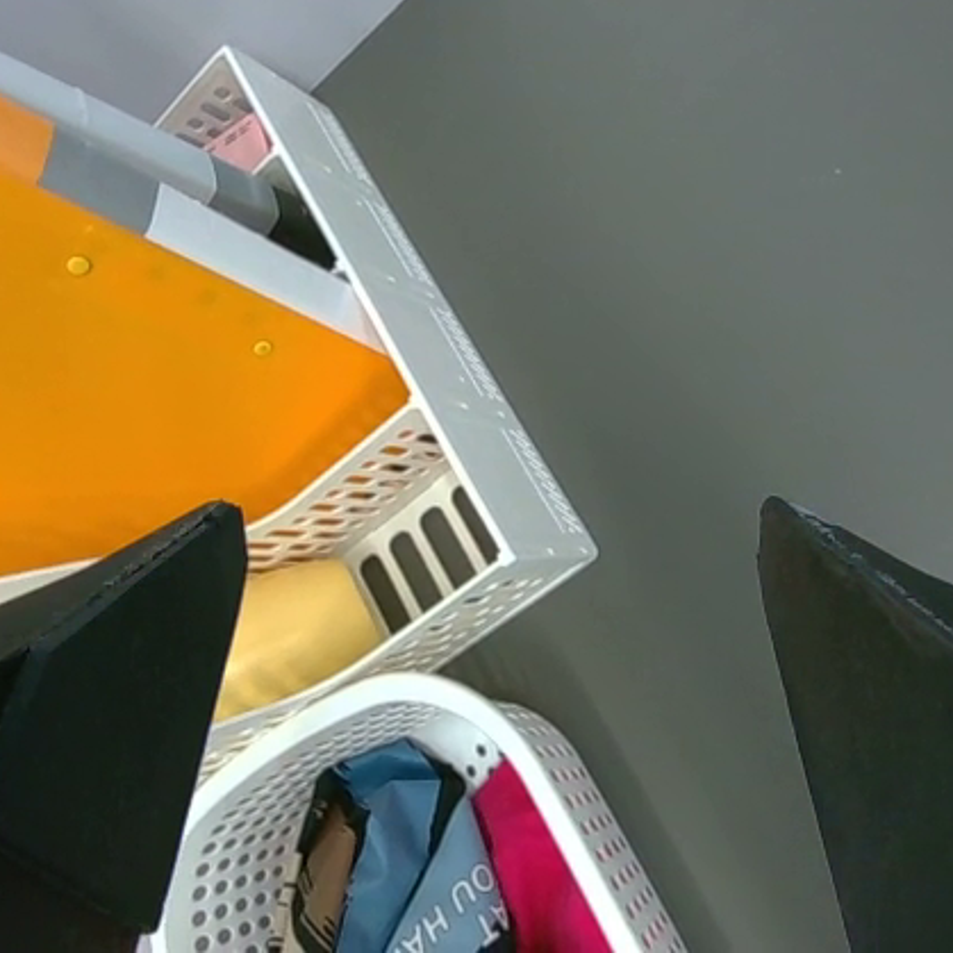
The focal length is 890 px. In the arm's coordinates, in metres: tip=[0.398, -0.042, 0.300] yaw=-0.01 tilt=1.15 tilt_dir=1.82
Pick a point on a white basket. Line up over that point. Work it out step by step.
White basket: at (244, 817)
Where the gripper would land: (820, 570)
Error right in the picture ≈ -0.274 m
Error up in the picture ≈ -0.121 m
Picture right, in the arm's axes = (cos(yaw), sin(yaw)) = (cos(-0.01), sin(-0.01)) = (1.000, -0.010)
Picture up, in the arm's axes = (-sin(yaw), cos(yaw)) = (0.010, 1.000)
Move = error right × picture right + error up × picture up = -0.274 × (1.000, -0.010) + (-0.121) × (0.010, 1.000) = (-0.275, -0.118) m
New position = tip + move = (0.398, -0.042) + (-0.275, -0.118) = (0.123, -0.160) m
Length of the move = √((-0.275)² + (-0.118)²) = 0.299 m
Lined up already (within 0.02 m)? 0.299 ≥ 0.02, so no
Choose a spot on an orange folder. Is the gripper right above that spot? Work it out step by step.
Orange folder: at (3, 385)
Where the gripper would land: (820, 570)
Error right in the picture ≈ -0.259 m
Error up in the picture ≈ 0.067 m
Picture right, in the arm's axes = (cos(yaw), sin(yaw)) = (cos(-0.01), sin(-0.01)) = (1.000, -0.010)
Picture up, in the arm's axes = (-sin(yaw), cos(yaw)) = (0.010, 1.000)
Move = error right × picture right + error up × picture up = -0.259 × (1.000, -0.010) + 0.067 × (0.010, 1.000) = (-0.258, 0.070) m
New position = tip + move = (0.398, -0.042) + (-0.258, 0.070) = (0.140, 0.028) m
Length of the move = √((-0.258)² + 0.070²) = 0.267 m
Lined up (within 0.02 m)? 0.267 ≥ 0.02, so no
